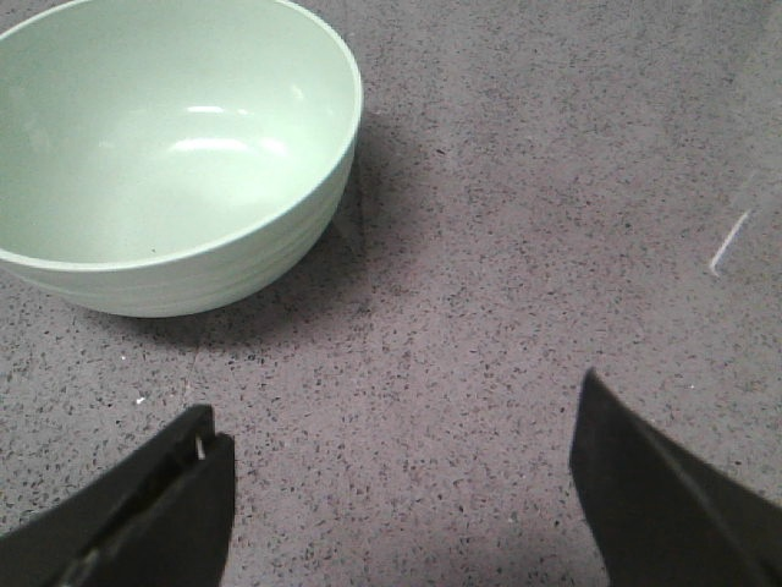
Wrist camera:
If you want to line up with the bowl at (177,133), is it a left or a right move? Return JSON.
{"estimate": "left"}
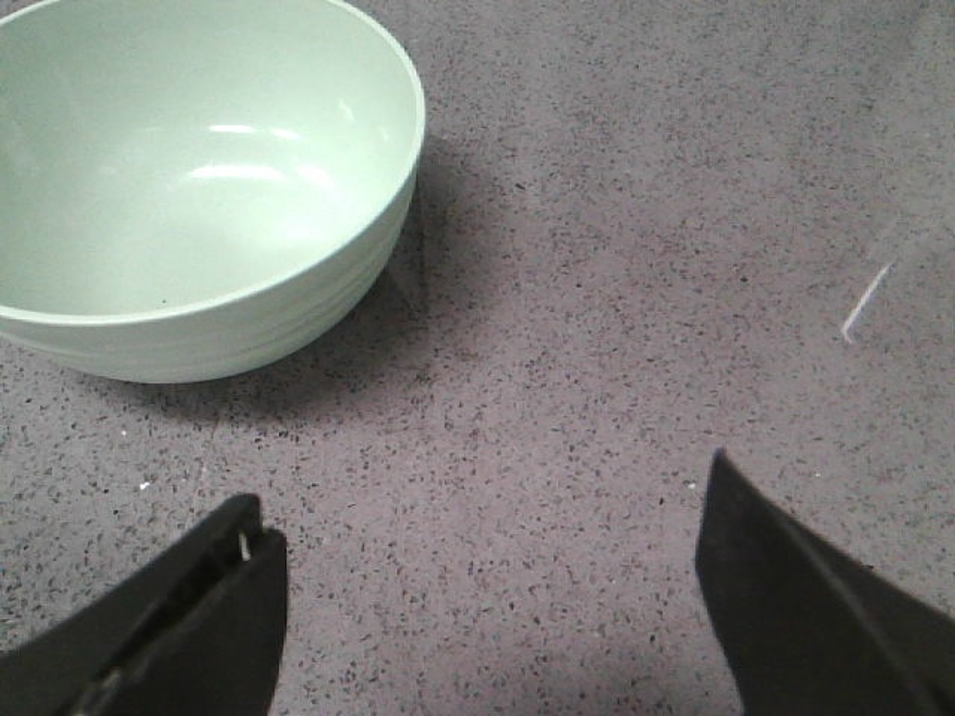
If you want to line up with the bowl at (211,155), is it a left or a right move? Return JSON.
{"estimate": "left"}
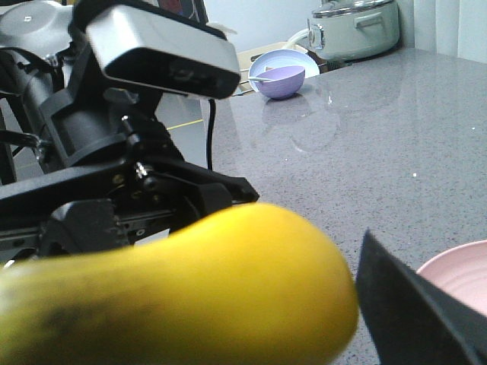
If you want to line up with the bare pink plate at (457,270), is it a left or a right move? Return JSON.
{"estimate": "right"}
